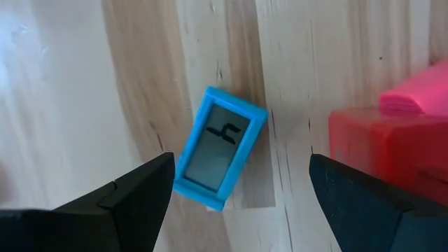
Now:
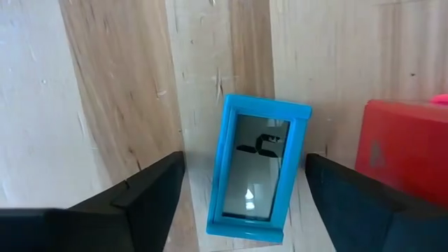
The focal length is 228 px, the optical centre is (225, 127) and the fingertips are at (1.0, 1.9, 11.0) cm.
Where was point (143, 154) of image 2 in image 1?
[162, 129]
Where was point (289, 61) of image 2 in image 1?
[274, 54]
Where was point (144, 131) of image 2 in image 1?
[163, 110]
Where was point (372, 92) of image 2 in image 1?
[346, 85]
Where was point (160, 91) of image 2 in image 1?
[174, 78]
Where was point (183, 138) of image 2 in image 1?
[192, 114]
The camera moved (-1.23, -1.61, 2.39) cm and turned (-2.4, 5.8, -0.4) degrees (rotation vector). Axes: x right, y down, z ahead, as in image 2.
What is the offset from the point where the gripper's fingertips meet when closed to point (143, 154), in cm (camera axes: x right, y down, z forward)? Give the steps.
Match in image 1: (162, 129)
Lens distortion: small
Corrected for the turn = (162, 129) rotated by (2.4, -5.8, 0.4) degrees = (136, 119)
Parallax in y = 119 - 154 = -35 px
Pixels from centre = 119 - 127 = -8 px
Depth = (focal length * move down - pixels from centre * move ahead) / parallax = (228 * (-1.61) - (-8) * 2.39) / (-35) = (-367.08 - (-19.12)) / (-35) = -347.96 / (-35) = 9.9 cm
Right of the camera = (x - centre x) * depth / focal length = (143 - 225) * 9.9 / 228 = -3.6 cm
Down from the camera = (y - centre y) * depth / focal length = (154 - 127) * 9.9 / 228 = 1.2 cm
From the fingertips = (right, down, depth) - fingertips = (-3.6, 1.2, 9.9) - (1.0, 1.9, 11.0) = (-4.6, -0.7, -1.1) cm
If I closed now, would that point be between the fingertips? maybe
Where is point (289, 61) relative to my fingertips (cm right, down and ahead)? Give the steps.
Match in image 1: (274, 54)
Lens distortion: small
Corrected for the turn = (274, 54) rotated by (2.4, -5.8, 0.4) degrees = (251, 45)
Parallax in x = 251 - 289 = -38 px
Pixels from centre = 251 - 225 = 26 px
Depth = (focal length * move right - pixels from centre * move ahead) / parallax = (228 * (-1.23) - 26 * 2.39) / (-38) = (-280.44 - 62.14) / (-38) = -342.58 / (-38) = 9.0 cm
Right of the camera = (x - centre x) * depth / focal length = (289 - 225) * 9.0 / 228 = 2.5 cm
Down from the camera = (y - centre y) * depth / focal length = (61 - 127) * 9.0 / 228 = -2.6 cm
From the fingertips = (right, down, depth) - fingertips = (2.5, -2.6, 9.0) - (1.0, 1.9, 11.0) = (1.5, -4.5, -2.0) cm
If I closed now, would that point be between the fingertips? no
